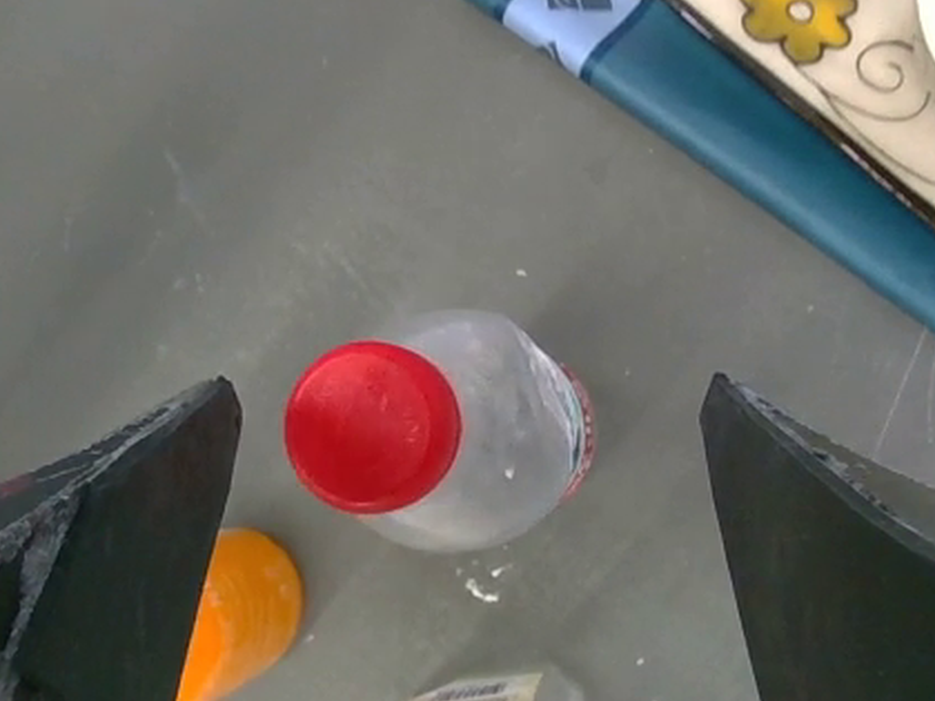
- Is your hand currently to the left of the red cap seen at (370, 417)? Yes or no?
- no
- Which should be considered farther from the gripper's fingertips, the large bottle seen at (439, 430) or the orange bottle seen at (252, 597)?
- the orange bottle
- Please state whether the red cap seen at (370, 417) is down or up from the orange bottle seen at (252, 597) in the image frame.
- up
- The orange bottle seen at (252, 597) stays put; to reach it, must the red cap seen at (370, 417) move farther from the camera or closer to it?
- farther
